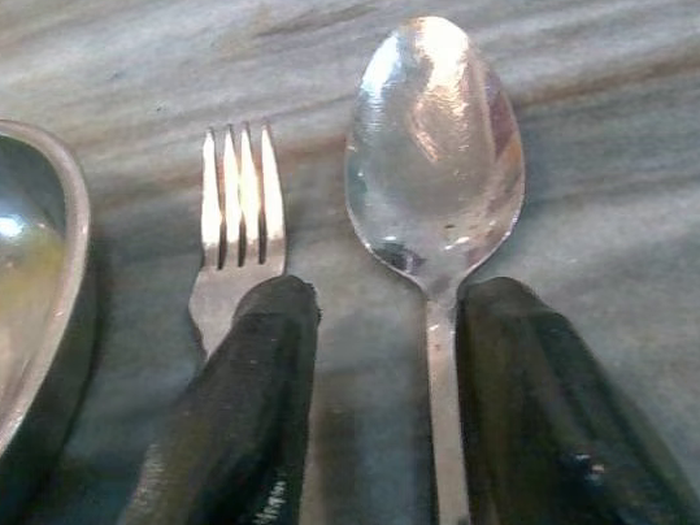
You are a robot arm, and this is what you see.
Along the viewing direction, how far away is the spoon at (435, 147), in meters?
0.12 meters
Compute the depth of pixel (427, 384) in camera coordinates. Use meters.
0.10 meters
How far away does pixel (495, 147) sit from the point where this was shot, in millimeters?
121 millimeters
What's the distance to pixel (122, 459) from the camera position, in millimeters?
111 millimeters
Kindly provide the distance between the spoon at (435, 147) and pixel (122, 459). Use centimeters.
10 centimeters
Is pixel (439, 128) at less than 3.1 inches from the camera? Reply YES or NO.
NO
